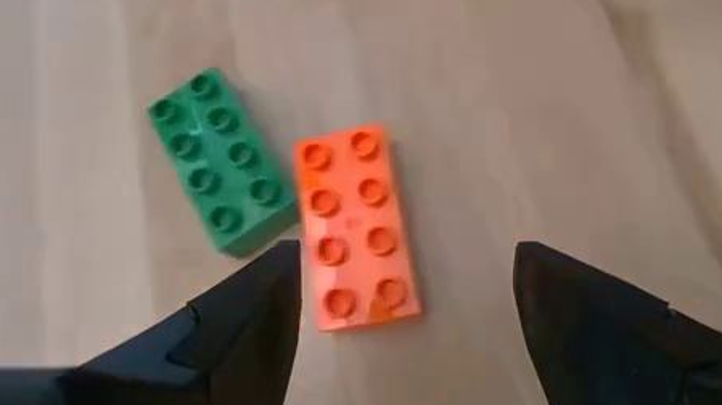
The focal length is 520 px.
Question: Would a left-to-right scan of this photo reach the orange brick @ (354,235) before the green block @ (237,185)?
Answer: No

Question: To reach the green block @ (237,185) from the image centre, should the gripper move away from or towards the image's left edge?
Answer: Towards

